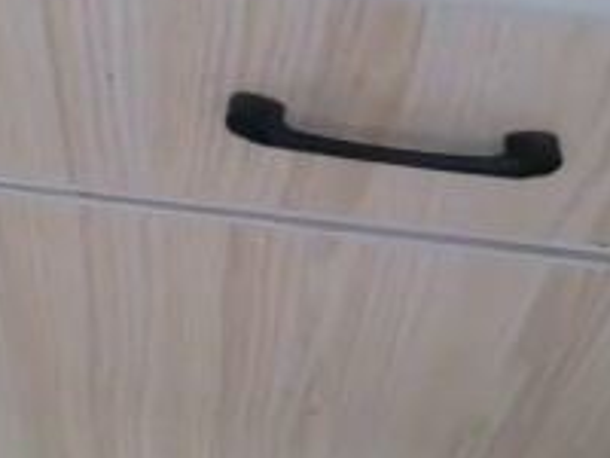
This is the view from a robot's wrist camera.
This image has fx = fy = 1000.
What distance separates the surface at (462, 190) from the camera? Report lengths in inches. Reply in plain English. The distance between the lens and the surface at (462, 190) is 15.7 in.
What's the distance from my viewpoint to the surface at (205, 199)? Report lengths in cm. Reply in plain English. The surface at (205, 199) sits 41.5 cm from the camera.
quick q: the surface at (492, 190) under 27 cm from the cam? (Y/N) N
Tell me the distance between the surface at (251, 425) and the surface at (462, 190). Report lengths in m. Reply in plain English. In the real scene, the surface at (251, 425) and the surface at (462, 190) are separated by 0.231 m, point to point.
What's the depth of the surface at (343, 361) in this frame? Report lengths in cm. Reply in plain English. The surface at (343, 361) lies at roughly 50.7 cm from the camera.
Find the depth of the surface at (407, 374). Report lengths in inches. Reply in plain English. Measured from the camera, the surface at (407, 374) is 20.2 in away.
